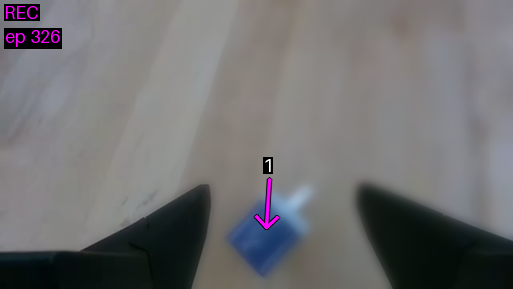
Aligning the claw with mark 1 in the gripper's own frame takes six millimetres left and twenty-four millimetres down.
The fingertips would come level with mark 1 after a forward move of eight millimetres.
